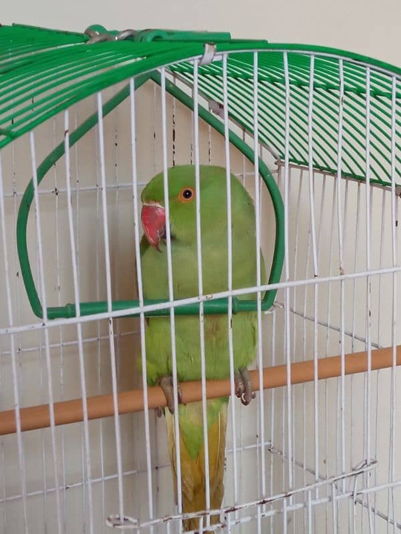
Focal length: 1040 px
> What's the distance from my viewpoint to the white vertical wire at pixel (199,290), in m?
0.500m, roughly.
